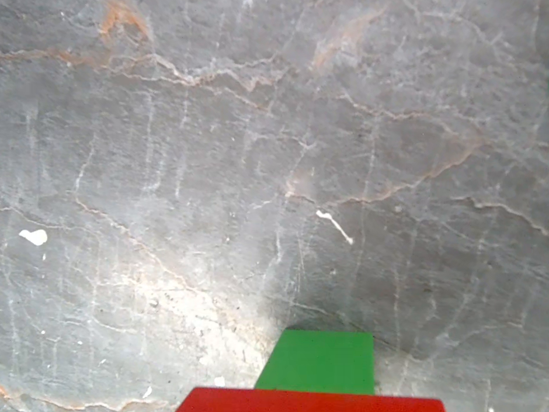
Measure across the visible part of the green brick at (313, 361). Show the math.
Actual size ≈ 3.2 cm
Edge pixels: (269, 359), (374, 364)
Size in the image = √((374 − 269)² + (364 − 359)²) = 105 px
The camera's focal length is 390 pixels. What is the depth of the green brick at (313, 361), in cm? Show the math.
Distance = focal length × actual size ÷ size in the image = 390 × 3.2 ÷ 105 = 11.9 cm
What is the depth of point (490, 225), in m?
0.125
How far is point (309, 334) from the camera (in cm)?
13.5
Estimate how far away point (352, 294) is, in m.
0.135
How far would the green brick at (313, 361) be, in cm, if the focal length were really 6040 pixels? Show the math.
Distance = focal length × actual size ÷ size in the image = 6040 × 3.2 ÷ 105 = 184.1 cm
